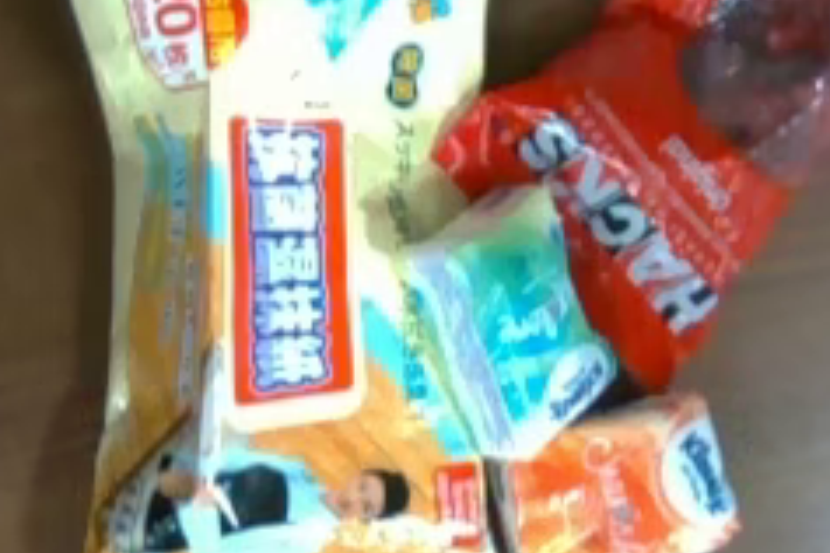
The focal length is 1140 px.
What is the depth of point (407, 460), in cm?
36.0
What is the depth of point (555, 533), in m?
0.37
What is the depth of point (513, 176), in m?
0.37
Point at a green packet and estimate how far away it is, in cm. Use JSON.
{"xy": [513, 344], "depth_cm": 34.2}
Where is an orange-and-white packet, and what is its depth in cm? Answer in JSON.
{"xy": [614, 505], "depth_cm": 37.3}
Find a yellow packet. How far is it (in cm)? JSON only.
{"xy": [281, 8], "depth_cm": 31.9}
